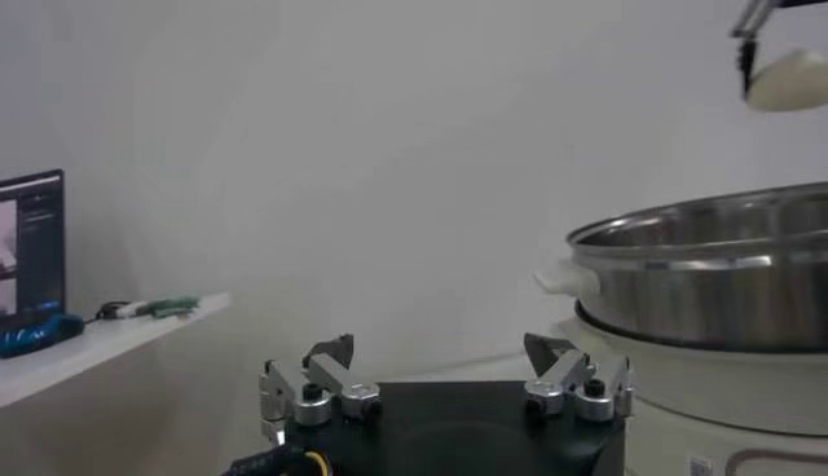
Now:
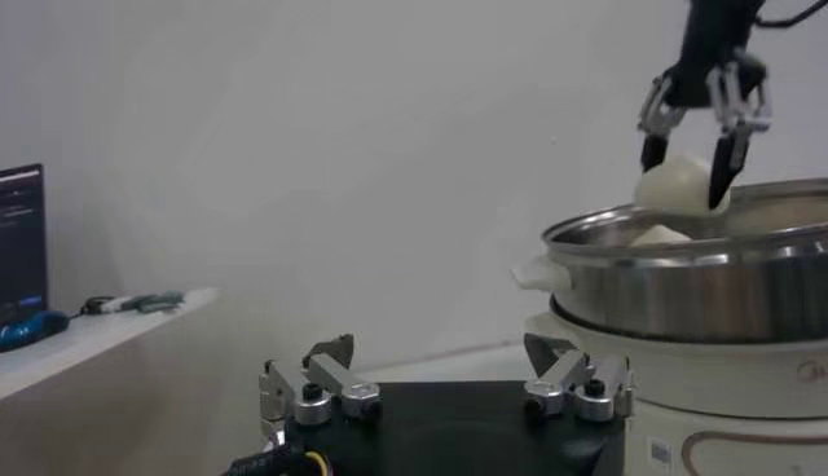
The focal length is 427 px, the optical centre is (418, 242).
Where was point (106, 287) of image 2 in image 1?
[123, 291]
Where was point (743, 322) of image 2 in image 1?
[791, 330]
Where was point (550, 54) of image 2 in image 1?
[569, 54]
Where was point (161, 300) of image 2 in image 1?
[175, 305]
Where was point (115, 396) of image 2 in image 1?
[130, 401]
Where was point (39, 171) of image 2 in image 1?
[59, 176]
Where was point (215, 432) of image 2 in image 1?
[228, 438]
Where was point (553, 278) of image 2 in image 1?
[579, 282]
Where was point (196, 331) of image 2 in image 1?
[210, 336]
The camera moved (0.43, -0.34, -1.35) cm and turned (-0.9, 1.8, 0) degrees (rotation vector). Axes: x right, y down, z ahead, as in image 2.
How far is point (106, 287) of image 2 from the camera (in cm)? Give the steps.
In image 1: (123, 291)
Lens distortion: small
Corrected for the turn = (123, 291) rotated by (0.9, -1.8, 0) degrees = (103, 285)
Parallax in x = 103 - 106 = -3 px, too small to triangulate
Depth by eye ≈ 79.0 cm
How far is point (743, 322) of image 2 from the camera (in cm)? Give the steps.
In image 1: (791, 330)
Lens distortion: small
Corrected for the turn = (791, 330) rotated by (0.9, -1.8, 0) degrees = (767, 321)
Parallax in x = 767 - 743 = 24 px
Pixels from centre = 767 - 418 = 349 px
Depth = (focal length · move right - pixels from centre · move ahead) / parallax = (427 · 0.43 - 349 · (-1.35)) / 24 = (183.61 - (-471.15)) / 24 = 654.76 / 24 = 27.3 cm
